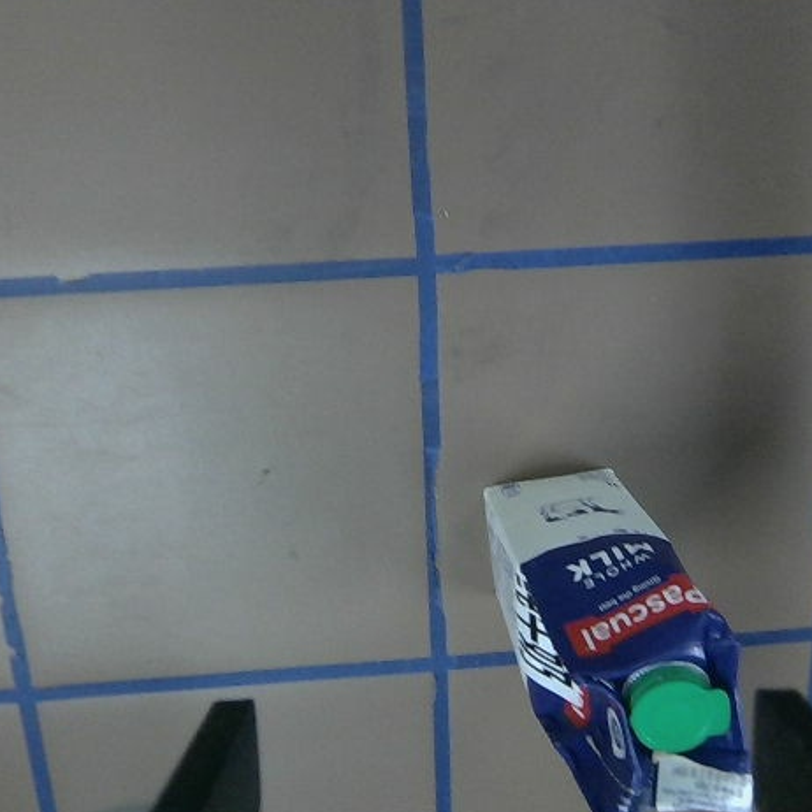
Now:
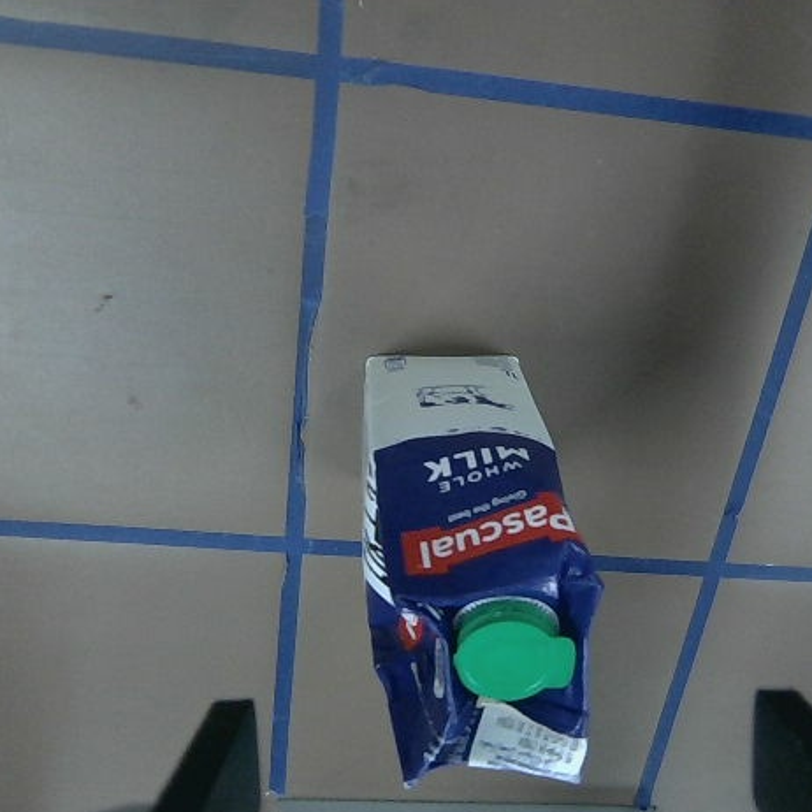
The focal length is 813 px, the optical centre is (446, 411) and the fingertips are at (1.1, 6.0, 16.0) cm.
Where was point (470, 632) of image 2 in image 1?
[639, 696]
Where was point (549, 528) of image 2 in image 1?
[686, 603]
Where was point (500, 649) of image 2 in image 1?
[666, 707]
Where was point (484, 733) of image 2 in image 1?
[664, 783]
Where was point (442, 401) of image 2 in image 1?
[564, 515]
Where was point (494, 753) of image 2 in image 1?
[677, 797]
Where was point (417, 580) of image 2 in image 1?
[587, 660]
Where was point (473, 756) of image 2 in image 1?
[660, 802]
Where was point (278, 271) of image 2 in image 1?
[403, 429]
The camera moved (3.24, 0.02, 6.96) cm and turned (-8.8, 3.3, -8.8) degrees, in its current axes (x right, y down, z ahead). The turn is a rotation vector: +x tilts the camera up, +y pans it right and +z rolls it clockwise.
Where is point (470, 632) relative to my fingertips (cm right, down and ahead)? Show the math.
Match in image 1: (639, 696)
Lens distortion: small
With the camera's turn undone = (639, 696) rotated by (8.8, -3.3, 8.8) degrees = (549, 581)
Disparity in x = 549 − 470 = 79 px
Pixels from centre = 549 − 446 = 103 px
Depth = (focal length × move right − pixels from centre × move ahead) / disparity = (813 × 3.24 − 103 × 6.96) / 79 = (2634.12 − 716.88) / 79 = 1917.24 / 79 = 24.3 cm
Right of the camera = (x − centre x) × depth / focal length = (470 − 446) × 24.3 / 813 = 0.7 cm
Down from the camera = (y − centre y) × depth / focal length = (632 − 411) × 24.3 / 813 = 6.6 cm
From the fingertips = (right, down, depth) − fingertips = (0.7, 6.6, 24.3) − (1.1, 6.0, 16.0) = (-0.4, 0.6, 8.3) cm
Between the fingers? no
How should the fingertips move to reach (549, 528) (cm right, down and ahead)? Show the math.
Match in image 1: (686, 603)
Lens distortion: small
With the camera's turn undone = (686, 603) rotated by (8.8, -3.3, 8.8) degrees = (609, 503)
Disparity in x = 609 − 549 = 60 px
Pixels from centre = 609 − 446 = 163 px
Depth = (focal length × move right − pixels from centre × move ahead) / disparity = (813 × 3.24 − 163 × 6.96) / 60 = (2634.12 − 1134.48) / 60 = 1499.64 / 60 = 25.0 cm
Right of the camera = (x − centre x) × depth / focal length = (549 − 446) × 25.0 / 813 = 3.2 cm
Down from the camera = (y − centre y) × depth / focal length = (528 − 411) × 25.0 / 813 = 3.6 cm
From the fingertips = (right, down, depth) − fingertips = (3.2, 3.6, 25.0) − (1.1, 6.0, 16.0) = (2.1, -2.4, 9.0) cm
Between the fingers? no
